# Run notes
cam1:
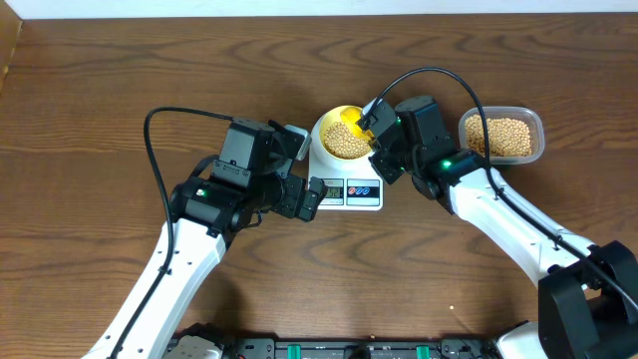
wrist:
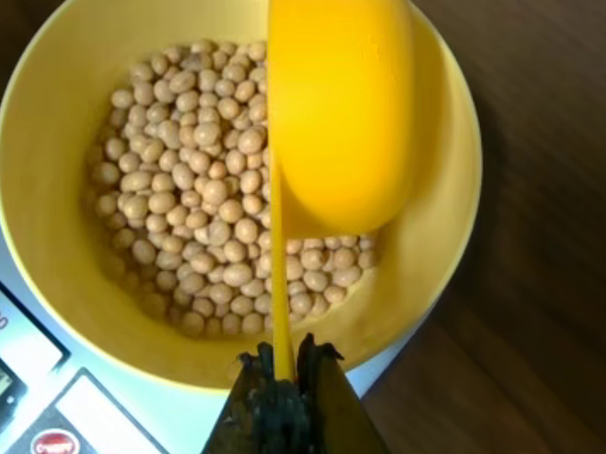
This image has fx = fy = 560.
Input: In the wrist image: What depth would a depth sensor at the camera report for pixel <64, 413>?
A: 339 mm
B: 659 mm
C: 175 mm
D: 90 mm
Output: C
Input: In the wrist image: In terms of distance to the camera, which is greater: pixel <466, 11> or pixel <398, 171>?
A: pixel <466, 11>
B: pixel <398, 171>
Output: A
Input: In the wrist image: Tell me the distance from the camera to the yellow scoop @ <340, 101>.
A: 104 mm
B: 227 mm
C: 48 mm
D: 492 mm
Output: A
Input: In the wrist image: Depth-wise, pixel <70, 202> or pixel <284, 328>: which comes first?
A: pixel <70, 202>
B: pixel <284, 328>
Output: B
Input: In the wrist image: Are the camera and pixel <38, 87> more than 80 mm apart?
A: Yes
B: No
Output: A
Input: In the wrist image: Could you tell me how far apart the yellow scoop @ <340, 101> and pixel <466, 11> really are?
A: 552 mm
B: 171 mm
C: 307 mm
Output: B
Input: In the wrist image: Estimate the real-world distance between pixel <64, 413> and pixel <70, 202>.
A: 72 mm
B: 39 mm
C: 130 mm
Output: A
